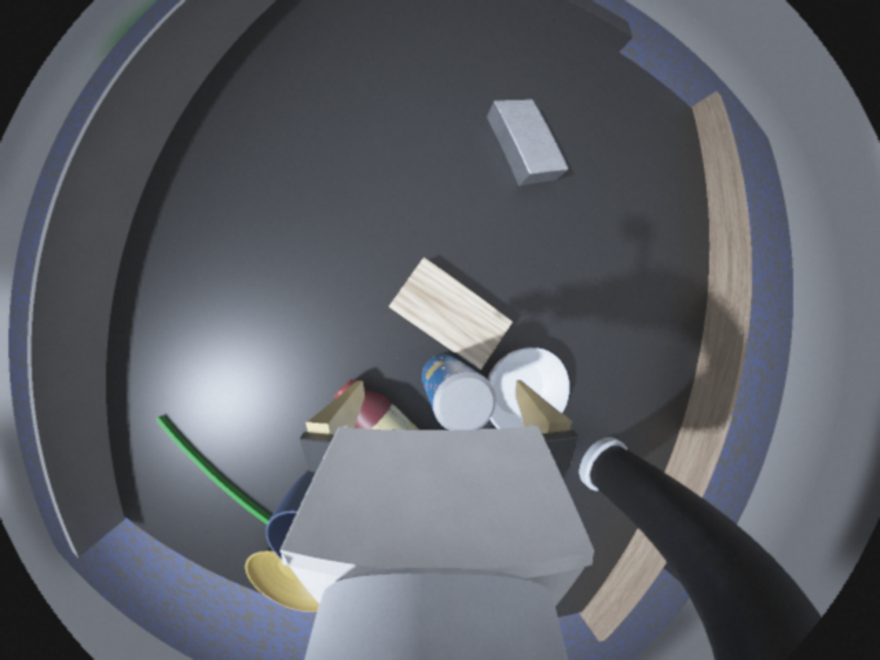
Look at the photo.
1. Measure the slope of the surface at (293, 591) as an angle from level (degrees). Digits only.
37
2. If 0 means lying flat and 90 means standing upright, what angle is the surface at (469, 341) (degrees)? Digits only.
0
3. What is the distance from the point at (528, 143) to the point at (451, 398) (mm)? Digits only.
340
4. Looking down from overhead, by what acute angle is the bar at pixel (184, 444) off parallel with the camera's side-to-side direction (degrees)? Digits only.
40
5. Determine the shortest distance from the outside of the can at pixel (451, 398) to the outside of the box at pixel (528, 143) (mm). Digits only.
254
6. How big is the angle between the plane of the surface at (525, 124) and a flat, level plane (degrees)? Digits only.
0
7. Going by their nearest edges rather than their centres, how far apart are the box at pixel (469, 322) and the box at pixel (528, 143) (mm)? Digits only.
173
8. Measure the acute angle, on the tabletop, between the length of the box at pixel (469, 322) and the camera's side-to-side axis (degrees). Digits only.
35
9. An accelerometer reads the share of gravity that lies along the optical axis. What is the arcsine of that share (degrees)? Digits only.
82
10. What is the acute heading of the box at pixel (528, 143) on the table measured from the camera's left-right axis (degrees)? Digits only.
71
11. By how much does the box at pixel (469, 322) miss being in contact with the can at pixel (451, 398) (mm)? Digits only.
6
